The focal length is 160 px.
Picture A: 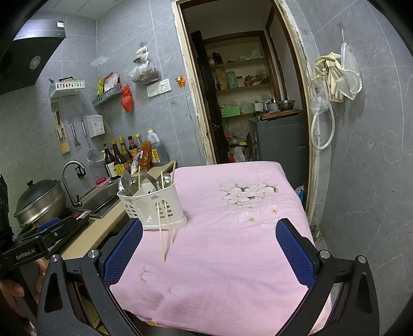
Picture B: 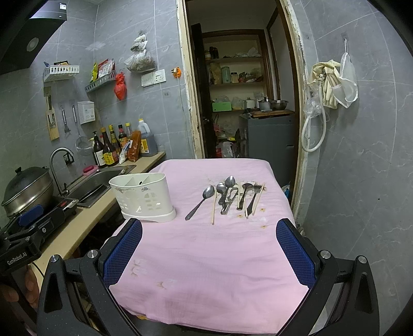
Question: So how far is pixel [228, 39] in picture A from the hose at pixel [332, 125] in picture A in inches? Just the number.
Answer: 73.6

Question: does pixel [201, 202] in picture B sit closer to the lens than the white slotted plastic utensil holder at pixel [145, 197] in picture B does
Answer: nope

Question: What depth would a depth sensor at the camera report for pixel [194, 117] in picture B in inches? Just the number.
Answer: 37.3

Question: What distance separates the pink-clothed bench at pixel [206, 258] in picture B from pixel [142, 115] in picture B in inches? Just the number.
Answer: 38.9

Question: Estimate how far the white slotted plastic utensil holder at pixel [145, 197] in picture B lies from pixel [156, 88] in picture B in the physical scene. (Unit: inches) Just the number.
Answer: 31.3

